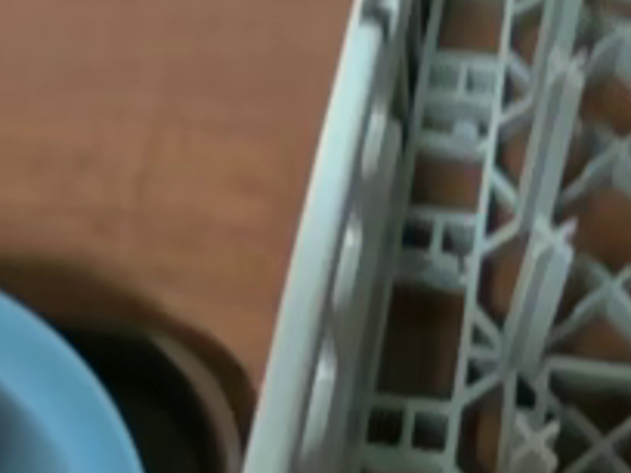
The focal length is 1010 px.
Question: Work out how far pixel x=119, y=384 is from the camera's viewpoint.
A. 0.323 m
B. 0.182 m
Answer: A

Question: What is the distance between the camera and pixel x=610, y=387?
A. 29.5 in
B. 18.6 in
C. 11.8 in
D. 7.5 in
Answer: C

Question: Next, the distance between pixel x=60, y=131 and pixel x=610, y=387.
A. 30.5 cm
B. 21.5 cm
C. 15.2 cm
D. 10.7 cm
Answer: B

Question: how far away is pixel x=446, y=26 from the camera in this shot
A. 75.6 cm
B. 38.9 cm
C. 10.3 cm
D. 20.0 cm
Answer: B

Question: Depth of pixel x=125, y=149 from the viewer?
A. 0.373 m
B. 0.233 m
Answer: A

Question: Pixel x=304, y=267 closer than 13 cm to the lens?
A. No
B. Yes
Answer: A

